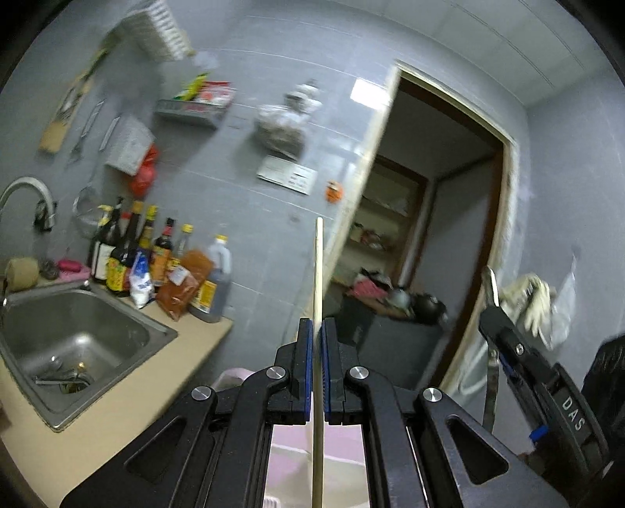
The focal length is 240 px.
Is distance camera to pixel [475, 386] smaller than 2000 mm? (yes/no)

yes

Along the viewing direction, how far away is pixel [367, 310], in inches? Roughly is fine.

49 in

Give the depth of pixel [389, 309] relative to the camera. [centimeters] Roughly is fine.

127 cm

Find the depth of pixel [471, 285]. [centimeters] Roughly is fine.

94 cm

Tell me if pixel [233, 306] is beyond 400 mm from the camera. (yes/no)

yes

